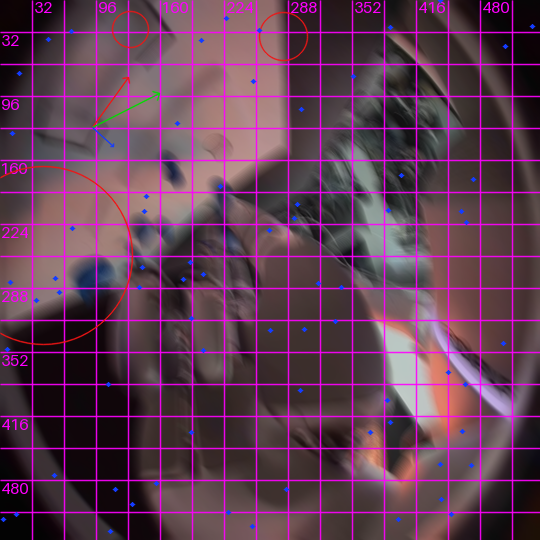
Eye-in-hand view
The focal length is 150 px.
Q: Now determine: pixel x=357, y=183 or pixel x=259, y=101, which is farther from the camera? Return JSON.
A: {"result": "pixel x=357, y=183"}
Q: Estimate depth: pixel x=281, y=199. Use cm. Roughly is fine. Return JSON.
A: {"result_cm": 51}
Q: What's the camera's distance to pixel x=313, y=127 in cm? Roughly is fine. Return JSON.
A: {"result_cm": 20}
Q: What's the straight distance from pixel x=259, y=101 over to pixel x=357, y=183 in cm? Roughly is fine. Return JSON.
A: {"result_cm": 157}
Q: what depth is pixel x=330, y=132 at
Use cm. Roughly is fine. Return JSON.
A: {"result_cm": 23}
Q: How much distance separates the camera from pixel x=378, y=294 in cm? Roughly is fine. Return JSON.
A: {"result_cm": 37}
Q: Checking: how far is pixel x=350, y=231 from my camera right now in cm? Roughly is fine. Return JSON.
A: {"result_cm": 135}
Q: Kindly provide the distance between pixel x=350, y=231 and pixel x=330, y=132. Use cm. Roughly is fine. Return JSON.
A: {"result_cm": 133}
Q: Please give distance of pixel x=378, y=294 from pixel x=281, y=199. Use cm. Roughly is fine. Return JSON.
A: {"result_cm": 39}
